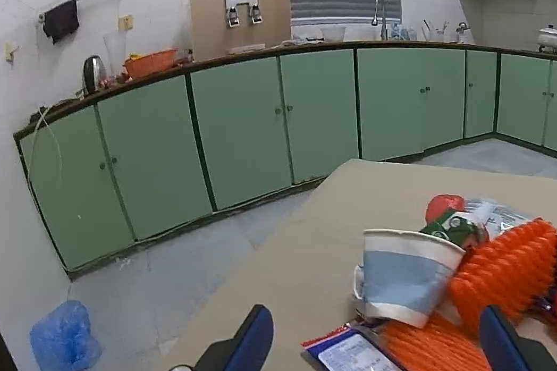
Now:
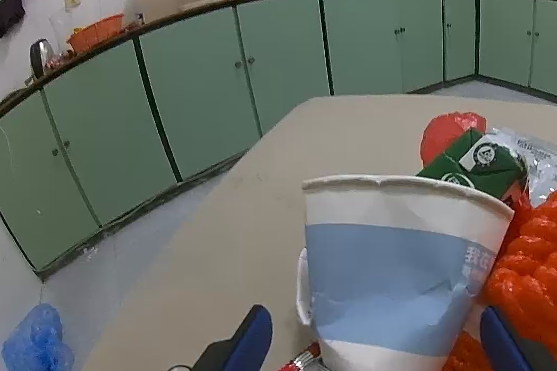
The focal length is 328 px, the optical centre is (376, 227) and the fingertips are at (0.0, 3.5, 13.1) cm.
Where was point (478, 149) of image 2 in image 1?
[451, 219]
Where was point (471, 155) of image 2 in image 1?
[448, 222]
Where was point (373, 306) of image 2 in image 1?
[394, 288]
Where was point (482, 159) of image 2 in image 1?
[453, 224]
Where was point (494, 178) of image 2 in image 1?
[458, 234]
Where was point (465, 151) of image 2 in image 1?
[445, 220]
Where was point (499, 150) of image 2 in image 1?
[462, 220]
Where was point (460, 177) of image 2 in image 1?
[441, 233]
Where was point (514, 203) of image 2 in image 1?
[471, 246]
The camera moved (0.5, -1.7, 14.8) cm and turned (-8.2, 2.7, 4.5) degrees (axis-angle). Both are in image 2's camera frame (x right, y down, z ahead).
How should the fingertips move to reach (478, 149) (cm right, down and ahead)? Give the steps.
Match in image 1: (451, 219)
Lens distortion: small
With the camera's turn undone = (451, 219) rotated by (8.2, -2.7, -4.5) degrees = (433, 167)
Shift in x = 433 - 478 = -45 px
Pixels from centre = 433 - 376 = 57 px
Depth = (focal length * move right - pixels from centre * move ahead) / shift = (328 * 0.5 - 57 * 14.8) / (-45) = (164 - 843.6) / (-45) = -679.6 / (-45) = 15.1 cm
Right of the camera ~ 5.0 cm
Down from the camera ~ -3.8 cm
Offset = (right, down, depth) - fingertips = (5.0, -3.8, 15.1) - (0.0, 3.5, 13.1) = (5.0, -7.3, 2.0) cm
If I closed now, would that point be between the fingertips? no
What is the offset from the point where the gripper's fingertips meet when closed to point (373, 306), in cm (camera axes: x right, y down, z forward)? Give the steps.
Match in image 1: (394, 288)
Lens distortion: small
With the camera's turn undone = (394, 288) rotated by (8.2, -2.7, -4.5) degrees = (381, 239)
Shift in y = 239 - 306 = -67 px
Pixels from centre = 239 - 227 = 12 px
Depth = (focal length * move down - pixels from centre * move ahead) / shift = (328 * (-1.7) - 12 * 14.8) / (-67) = (-557.6 - 177.6) / (-67) = -735.2 / (-67) = 11.0 cm
Right of the camera = (x - centre x) * depth / focal length = (373 - 376) * 11.0 / 328 = -0.1 cm
Down from the camera = (y - centre y) * depth / focal length = (306 - 227) * 11.0 / 328 = 2.6 cm
Offset = (right, down, depth) - fingertips = (-0.1, 2.6, 11.0) - (0.0, 3.5, 13.1) = (-0.1, -0.9, -2.1) cm
If I closed now, would that point be between the fingertips? maybe
